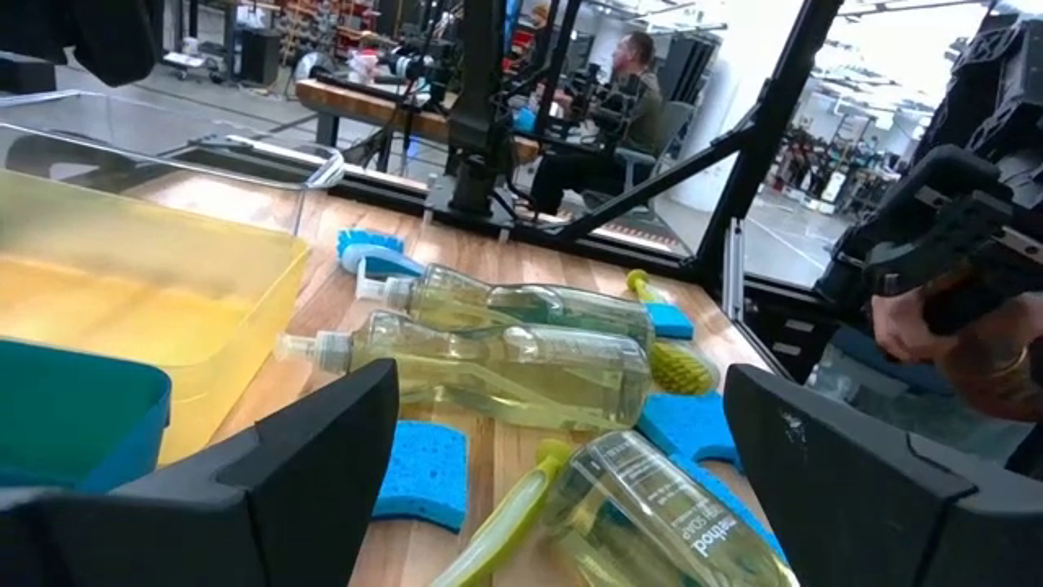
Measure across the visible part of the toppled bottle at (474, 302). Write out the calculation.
Physical size ~ 28.2 cm
Opposite edges: (357, 282), (652, 333)
Size in the image = sqrt((652 - 357)**2 + (333 - 282)**2) = 299 px
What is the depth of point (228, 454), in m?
0.065
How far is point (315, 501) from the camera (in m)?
0.072
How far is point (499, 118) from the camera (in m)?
0.697
